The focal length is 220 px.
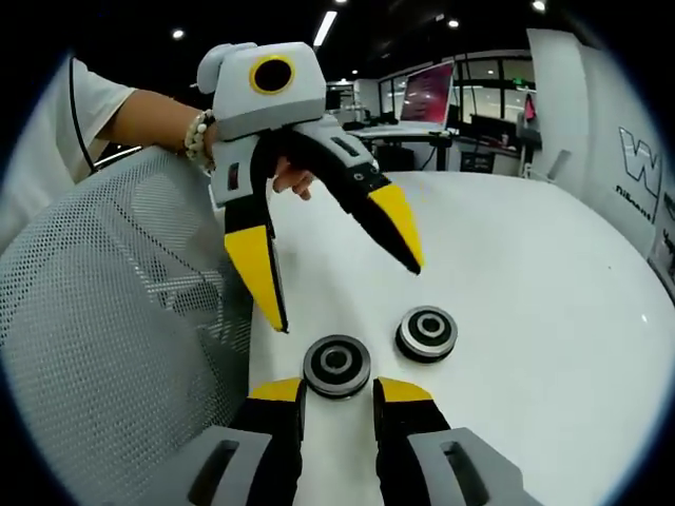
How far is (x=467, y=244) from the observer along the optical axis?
0.814 feet

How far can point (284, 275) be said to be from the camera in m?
0.224

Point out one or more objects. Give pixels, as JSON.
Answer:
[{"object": "black rubber ring", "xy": [309, 365]}]

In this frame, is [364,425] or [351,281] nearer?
[364,425]

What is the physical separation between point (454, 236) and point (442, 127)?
0.392 metres

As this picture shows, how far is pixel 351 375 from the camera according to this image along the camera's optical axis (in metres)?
0.120

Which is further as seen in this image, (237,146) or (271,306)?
(237,146)

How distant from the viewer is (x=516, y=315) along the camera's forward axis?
0.156 m

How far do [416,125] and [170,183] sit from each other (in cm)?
69.1

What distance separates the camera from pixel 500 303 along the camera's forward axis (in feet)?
0.560

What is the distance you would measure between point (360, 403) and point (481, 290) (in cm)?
15.4

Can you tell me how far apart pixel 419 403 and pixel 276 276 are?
0.275 ft

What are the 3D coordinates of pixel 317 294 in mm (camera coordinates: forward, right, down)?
(200, -20, 23)

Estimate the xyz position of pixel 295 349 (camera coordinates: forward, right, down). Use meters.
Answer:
(0.156, -0.033, 0.060)

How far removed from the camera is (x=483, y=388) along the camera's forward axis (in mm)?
115

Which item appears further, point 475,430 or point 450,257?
point 450,257

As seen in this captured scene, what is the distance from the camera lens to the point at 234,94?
9.1 cm

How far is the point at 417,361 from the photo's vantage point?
5.34 inches
